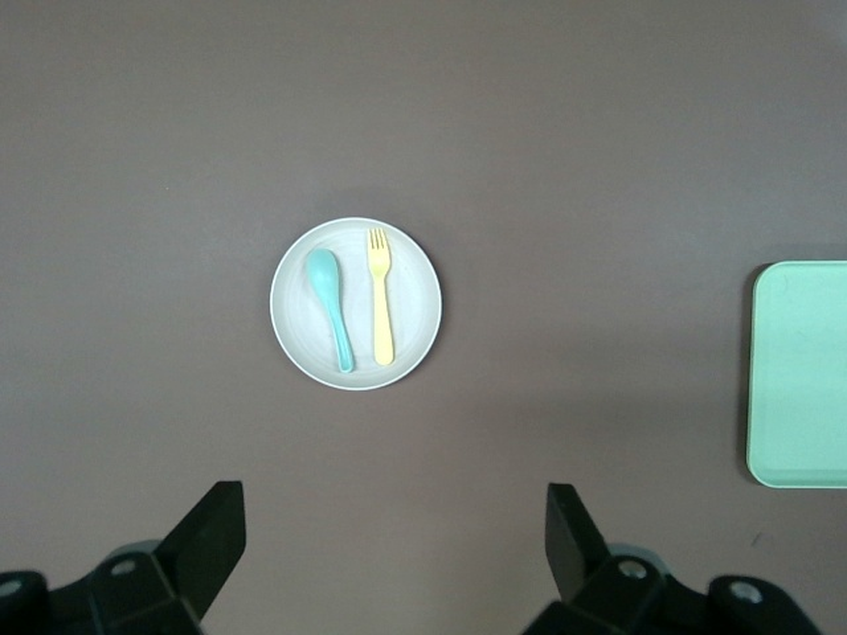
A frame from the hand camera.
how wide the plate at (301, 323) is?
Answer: 20.0 centimetres
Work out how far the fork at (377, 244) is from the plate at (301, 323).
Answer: 13.2 centimetres
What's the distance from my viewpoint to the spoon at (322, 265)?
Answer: 59.9 centimetres
